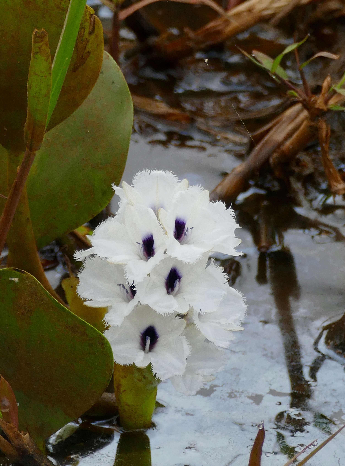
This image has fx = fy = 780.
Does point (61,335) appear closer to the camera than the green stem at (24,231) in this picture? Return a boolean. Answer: True
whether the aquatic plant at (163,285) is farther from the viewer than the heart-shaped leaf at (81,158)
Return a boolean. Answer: False
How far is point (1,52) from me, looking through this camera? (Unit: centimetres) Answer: 32.2 centimetres
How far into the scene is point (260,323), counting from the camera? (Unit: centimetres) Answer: 42.3 centimetres
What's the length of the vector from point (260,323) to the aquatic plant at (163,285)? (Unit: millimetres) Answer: 122 millimetres
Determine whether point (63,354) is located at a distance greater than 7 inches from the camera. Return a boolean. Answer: True
